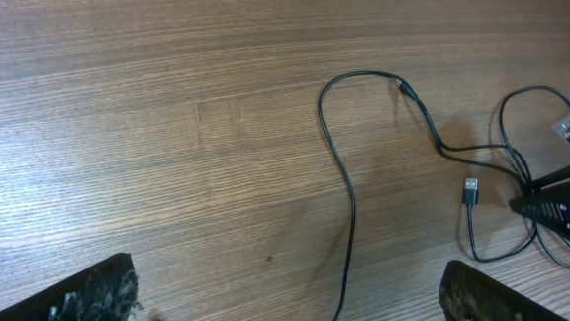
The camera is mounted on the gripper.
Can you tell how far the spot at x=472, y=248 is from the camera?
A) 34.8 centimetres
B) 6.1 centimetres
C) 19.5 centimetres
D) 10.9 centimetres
A
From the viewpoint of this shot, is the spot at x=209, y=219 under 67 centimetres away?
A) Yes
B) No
A
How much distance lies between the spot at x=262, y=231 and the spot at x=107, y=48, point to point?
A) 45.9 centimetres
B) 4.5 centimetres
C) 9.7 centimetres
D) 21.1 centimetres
D
